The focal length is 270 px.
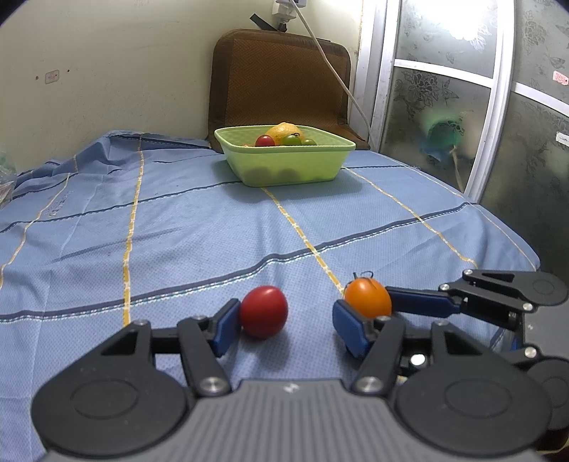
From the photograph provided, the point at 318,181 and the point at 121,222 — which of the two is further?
the point at 318,181

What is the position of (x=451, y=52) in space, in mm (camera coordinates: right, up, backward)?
(369, 443, -404)

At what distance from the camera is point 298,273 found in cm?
19.9

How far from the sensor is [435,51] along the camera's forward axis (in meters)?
0.44

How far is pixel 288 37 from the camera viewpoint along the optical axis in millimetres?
458

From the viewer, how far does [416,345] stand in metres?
0.09

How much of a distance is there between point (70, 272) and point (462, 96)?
0.72m

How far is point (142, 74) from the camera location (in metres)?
0.38

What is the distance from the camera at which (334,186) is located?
1.109 feet

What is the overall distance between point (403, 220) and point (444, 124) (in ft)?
1.37

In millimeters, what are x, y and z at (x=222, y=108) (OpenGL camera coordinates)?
(-145, 289, -498)

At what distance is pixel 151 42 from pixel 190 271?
48.8 cm

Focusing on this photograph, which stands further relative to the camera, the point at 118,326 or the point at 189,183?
the point at 189,183

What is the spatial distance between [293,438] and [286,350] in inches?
4.24

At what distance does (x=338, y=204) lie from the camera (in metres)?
0.29

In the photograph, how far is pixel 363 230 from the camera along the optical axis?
0.26 metres

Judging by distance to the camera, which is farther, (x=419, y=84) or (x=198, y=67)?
(x=419, y=84)

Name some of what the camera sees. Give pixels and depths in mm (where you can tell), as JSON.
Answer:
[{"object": "glass door", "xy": [480, 124]}, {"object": "green basket", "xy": [285, 160], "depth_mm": 295}, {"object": "blue striped cloth", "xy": [178, 227], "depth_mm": 229}, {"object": "red tomato", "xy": [263, 311], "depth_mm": 136}]
